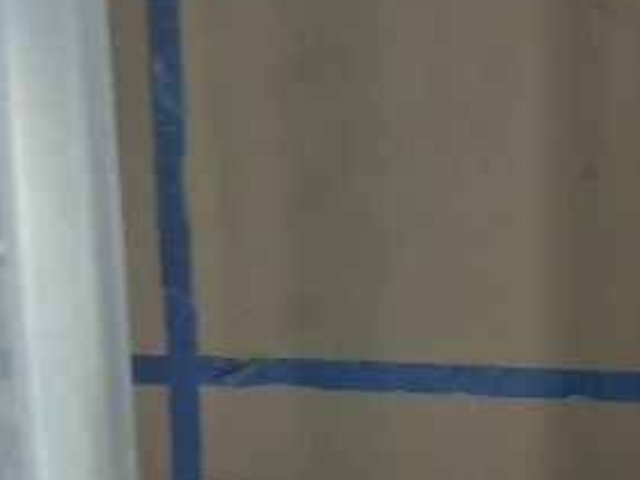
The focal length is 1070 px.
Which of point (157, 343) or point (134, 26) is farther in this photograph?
point (157, 343)

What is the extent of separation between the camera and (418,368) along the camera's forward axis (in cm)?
33.6

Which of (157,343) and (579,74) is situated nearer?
(579,74)

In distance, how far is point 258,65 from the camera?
31.7cm

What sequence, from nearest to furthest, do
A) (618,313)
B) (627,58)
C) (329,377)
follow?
(627,58) → (618,313) → (329,377)

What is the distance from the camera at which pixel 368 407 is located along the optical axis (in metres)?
0.34

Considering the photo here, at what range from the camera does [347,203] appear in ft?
1.06

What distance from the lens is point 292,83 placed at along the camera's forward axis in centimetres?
31.7

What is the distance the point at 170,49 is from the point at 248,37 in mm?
24

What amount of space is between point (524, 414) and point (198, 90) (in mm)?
141

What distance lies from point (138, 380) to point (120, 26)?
111 mm

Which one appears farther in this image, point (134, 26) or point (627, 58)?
point (134, 26)

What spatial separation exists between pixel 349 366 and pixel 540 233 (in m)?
0.07

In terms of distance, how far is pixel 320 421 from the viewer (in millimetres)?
347

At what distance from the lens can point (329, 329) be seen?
0.34 m

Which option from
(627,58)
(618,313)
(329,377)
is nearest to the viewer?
(627,58)

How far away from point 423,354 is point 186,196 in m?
0.09

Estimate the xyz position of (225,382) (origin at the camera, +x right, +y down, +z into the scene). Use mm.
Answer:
(-29, 44, 349)

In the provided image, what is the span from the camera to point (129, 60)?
32.4 centimetres

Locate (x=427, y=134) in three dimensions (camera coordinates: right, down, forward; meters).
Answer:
(0.032, -0.031, 0.314)

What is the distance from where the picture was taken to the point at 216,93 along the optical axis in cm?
32.2

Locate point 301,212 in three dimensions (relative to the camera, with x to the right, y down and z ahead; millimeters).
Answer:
(-5, -8, 328)

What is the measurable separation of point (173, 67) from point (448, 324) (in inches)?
4.47
